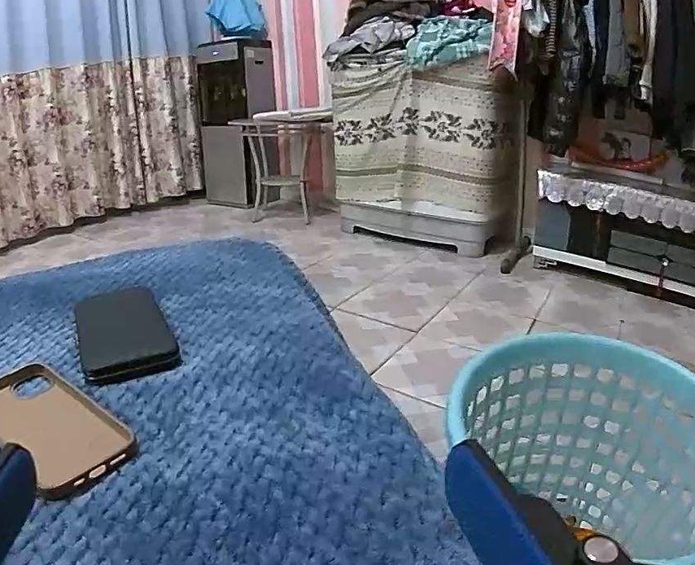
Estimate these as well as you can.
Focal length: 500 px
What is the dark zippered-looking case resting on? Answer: The dark case is resting on a blue textured blanket.
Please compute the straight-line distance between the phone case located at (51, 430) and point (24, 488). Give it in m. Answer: 0.245
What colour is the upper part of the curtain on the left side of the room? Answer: The upper part of the curtain is light blue.
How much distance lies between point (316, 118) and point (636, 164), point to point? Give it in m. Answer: 1.530
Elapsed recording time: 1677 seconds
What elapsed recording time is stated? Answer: The stated elapsed recording time is 1677 seconds.
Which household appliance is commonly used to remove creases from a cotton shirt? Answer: A clothes iron
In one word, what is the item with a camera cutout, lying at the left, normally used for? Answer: Protection
